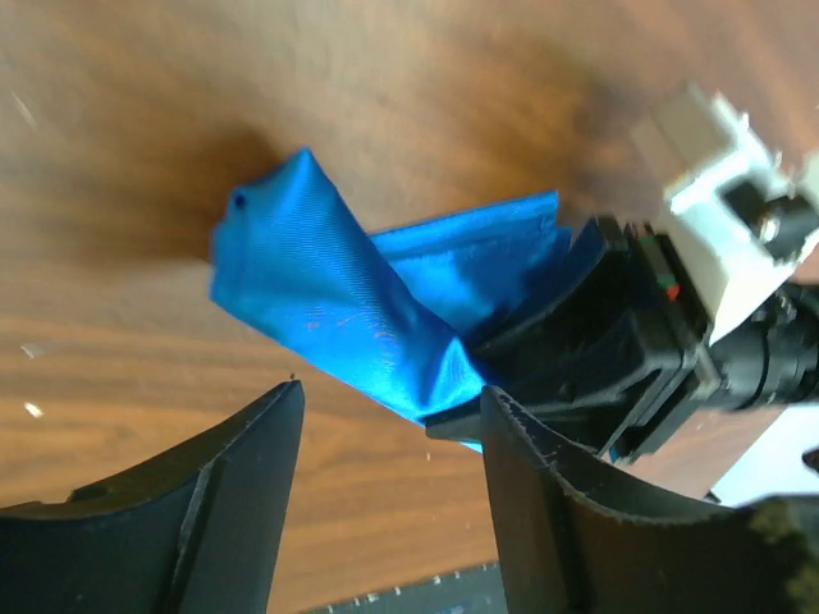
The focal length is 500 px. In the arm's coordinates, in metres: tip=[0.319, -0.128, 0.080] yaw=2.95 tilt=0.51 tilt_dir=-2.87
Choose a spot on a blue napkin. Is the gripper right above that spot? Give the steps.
Blue napkin: pixel (385, 310)
Spot straight below the gripper: (347, 327)
Offset right in the picture ≈ 0.016 m
Offset up in the picture ≈ 0.001 m
Picture right, in the arm's axes = (cos(yaw), sin(yaw)) = (cos(2.95), sin(2.95)) = (-0.982, 0.190)
Picture up, in the arm's axes = (-sin(yaw), cos(yaw)) = (-0.190, -0.982)
Move = offset right · picture right + offset up · picture up = 0.016 · (-0.982, 0.190) + 0.001 · (-0.190, -0.982) = (-0.016, 0.002) m
New position = tip + move = (0.319, -0.128) + (-0.016, 0.002) = (0.303, -0.126) m
Distance to move = √((-0.016)² + 0.002²) = 0.016 m
Lined up (within 0.02 m)? 0.016 < 0.02, so yes
